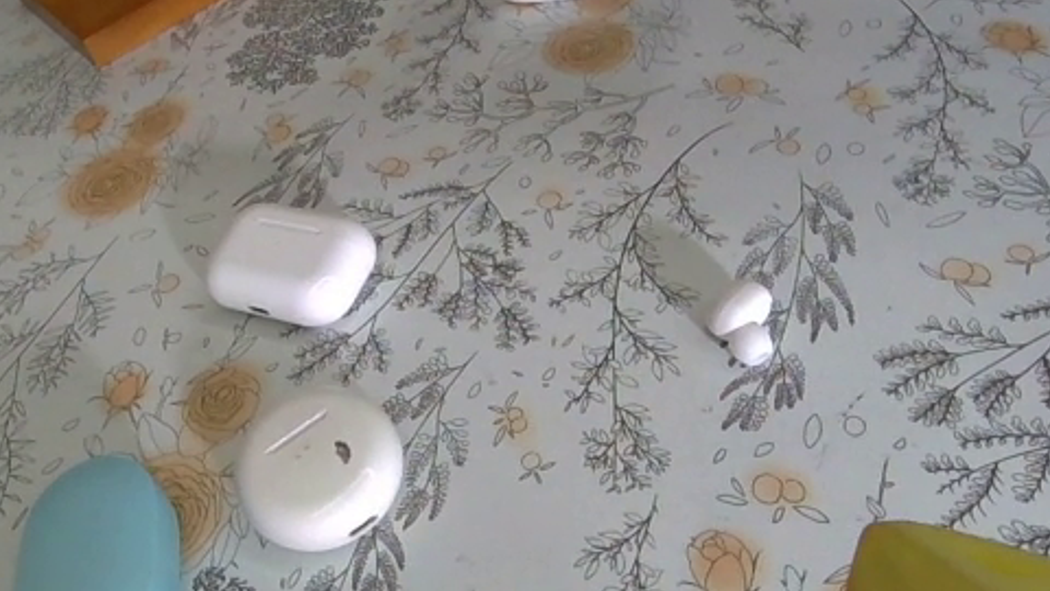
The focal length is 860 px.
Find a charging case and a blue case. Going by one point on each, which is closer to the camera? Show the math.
Charging case: at (289, 263), depth ≈ 29.4 cm
Blue case: at (99, 552), depth ≈ 22.7 cm
Comparison: 22.7 < 29.4
Closer: blue case
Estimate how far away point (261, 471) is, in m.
0.240
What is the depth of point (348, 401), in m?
0.251
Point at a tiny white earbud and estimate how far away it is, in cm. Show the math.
Location: (747, 305)
Edges: (716, 334), (764, 287)
Size in pixels = √((764 − 716)² + (334 − 287)²) = 67 px
Physical size ≈ 2.0 cm
Depth = focal length × physical size ÷ size in pixels = 860 × 2.0 ÷ 67 = 25.7 cm
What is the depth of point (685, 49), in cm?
36.3
